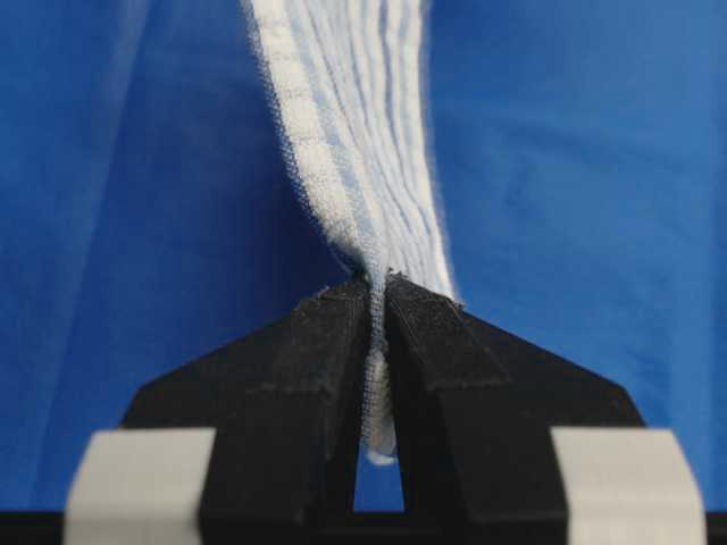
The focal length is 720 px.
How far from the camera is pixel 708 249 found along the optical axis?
315 mm

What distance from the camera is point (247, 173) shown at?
0.33m

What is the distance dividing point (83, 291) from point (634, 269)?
243mm

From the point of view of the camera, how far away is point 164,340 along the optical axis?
31.4cm

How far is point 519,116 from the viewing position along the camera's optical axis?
0.34m

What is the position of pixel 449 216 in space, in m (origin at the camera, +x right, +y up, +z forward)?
(0.044, 0.023, 0.325)

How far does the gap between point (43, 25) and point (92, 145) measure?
0.226ft

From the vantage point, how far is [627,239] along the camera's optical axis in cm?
31.9

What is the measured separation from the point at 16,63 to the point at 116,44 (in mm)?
48

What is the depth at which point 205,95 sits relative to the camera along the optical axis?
341mm

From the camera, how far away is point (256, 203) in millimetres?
328

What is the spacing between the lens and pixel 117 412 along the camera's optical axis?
30.6 centimetres

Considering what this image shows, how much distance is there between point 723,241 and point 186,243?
23.8 cm

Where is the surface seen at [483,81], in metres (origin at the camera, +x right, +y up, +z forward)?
(0.062, 0.088, 0.339)

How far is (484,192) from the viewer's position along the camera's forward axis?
1.073 feet

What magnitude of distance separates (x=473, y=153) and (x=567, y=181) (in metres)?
0.04

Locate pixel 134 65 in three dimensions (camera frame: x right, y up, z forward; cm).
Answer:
(-10.5, 9.8, 35.0)

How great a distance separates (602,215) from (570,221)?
0.048ft
